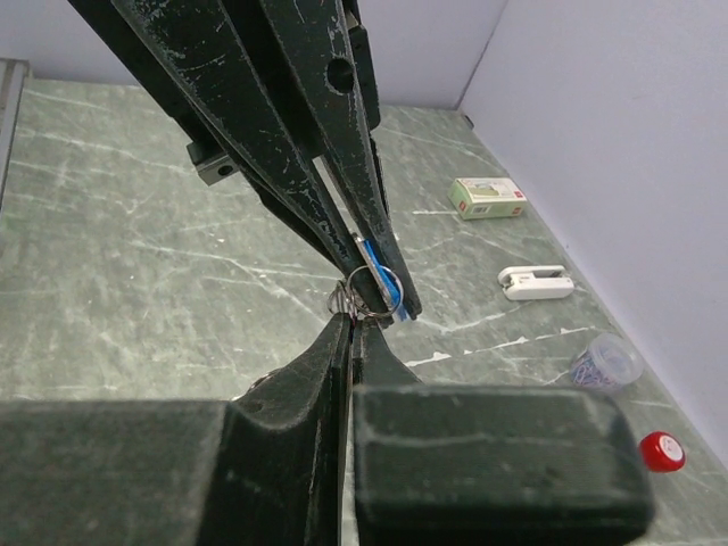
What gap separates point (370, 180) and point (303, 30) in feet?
0.144

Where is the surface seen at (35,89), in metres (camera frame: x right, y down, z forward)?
(-0.446, -0.239, 0.585)

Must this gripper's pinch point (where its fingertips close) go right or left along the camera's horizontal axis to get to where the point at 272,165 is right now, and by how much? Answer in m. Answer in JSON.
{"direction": "left", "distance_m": 0.026}

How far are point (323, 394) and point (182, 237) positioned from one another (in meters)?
0.470

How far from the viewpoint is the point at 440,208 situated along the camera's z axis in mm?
670

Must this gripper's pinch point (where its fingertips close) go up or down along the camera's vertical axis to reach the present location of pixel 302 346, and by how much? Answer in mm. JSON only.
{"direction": "down", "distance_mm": 61}

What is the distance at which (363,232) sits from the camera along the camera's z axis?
0.141m

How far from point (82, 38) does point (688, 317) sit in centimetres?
88.2

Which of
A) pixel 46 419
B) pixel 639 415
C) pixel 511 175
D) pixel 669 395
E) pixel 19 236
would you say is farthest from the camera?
pixel 511 175

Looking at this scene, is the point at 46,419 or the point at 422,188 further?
the point at 422,188

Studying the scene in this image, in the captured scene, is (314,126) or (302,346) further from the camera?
(302,346)

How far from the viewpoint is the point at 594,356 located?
19.76 inches

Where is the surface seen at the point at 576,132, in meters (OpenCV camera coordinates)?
(0.311, -0.210, 0.679)

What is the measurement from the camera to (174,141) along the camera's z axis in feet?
1.958

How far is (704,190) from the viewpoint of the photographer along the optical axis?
20.80 inches

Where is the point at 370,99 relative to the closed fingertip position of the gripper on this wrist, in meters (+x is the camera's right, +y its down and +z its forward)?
(0.002, -0.080, 0.017)

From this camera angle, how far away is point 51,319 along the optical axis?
0.400 m

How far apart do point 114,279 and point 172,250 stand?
0.065 metres

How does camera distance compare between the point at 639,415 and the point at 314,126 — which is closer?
the point at 314,126

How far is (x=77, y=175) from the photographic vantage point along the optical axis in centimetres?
51.4

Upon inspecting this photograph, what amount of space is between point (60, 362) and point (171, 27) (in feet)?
1.243

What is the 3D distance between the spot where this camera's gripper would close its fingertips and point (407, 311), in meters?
0.016

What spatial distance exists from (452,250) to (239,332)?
31.0 centimetres

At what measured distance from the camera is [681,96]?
54.0 cm

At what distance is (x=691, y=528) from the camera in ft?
1.481

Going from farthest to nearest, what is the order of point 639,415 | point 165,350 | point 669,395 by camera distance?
point 669,395 → point 639,415 → point 165,350

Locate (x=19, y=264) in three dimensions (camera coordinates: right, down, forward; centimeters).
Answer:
(-33.9, -0.5, 42.5)
